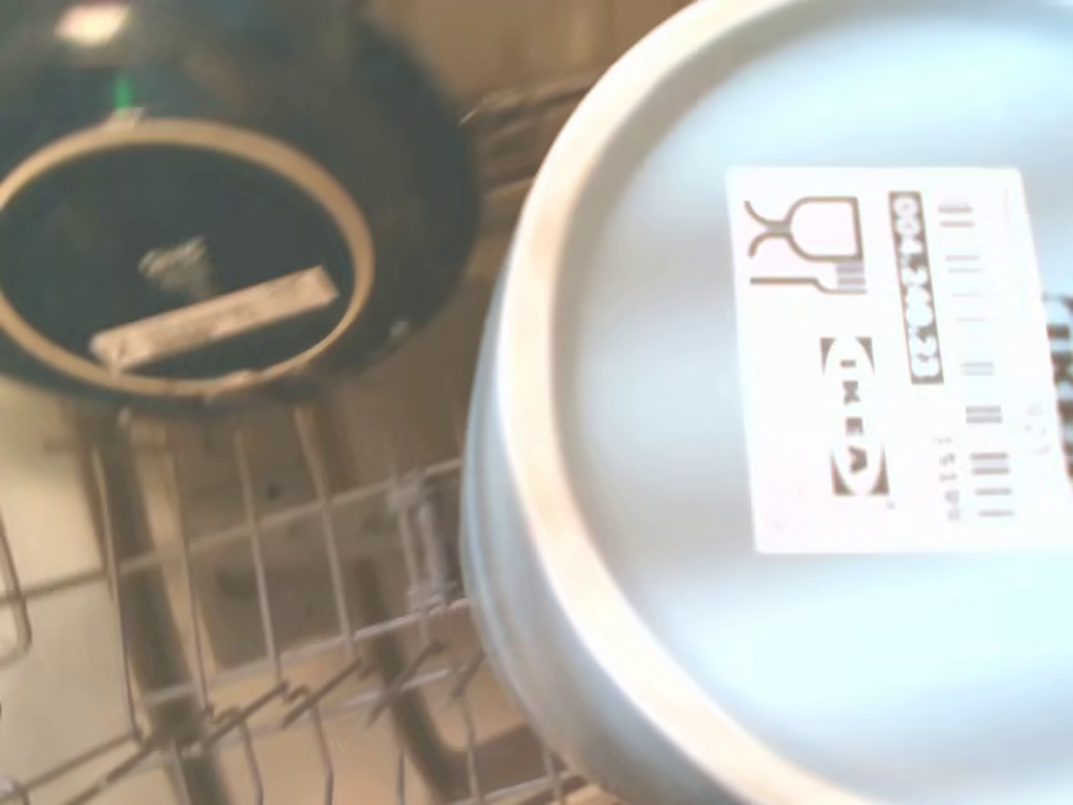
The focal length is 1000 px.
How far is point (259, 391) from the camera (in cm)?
41.3
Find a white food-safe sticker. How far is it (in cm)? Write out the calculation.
Pixel: (170, 334)
Edge pixels: (98, 355), (332, 284)
Apparent size = √((332 − 98)² + (355 − 284)²) = 245 px
Actual size ≈ 9.1 cm
Depth = focal length × actual size ÷ apparent size = 1000 × 9.1 ÷ 245 = 37.1 cm
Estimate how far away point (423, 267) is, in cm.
38.1
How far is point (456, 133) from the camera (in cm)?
35.3
